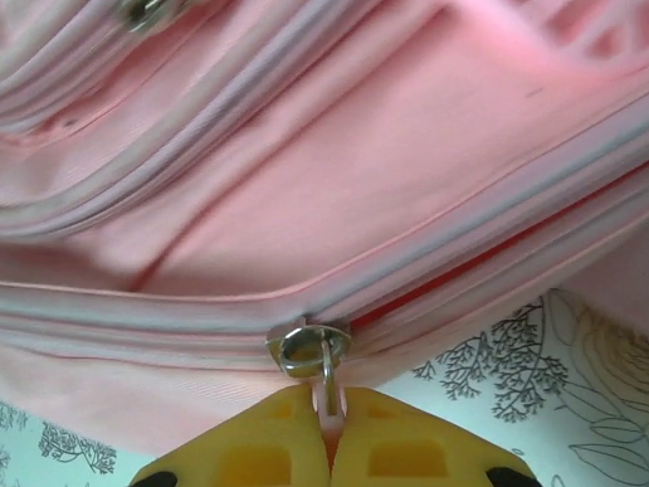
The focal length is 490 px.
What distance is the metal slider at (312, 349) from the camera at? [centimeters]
9.2
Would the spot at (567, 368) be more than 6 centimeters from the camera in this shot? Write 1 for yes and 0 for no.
1
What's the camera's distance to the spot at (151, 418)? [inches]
4.9
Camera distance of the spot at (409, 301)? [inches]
3.8
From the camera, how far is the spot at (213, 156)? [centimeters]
10.6
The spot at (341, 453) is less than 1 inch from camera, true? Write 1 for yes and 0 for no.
0
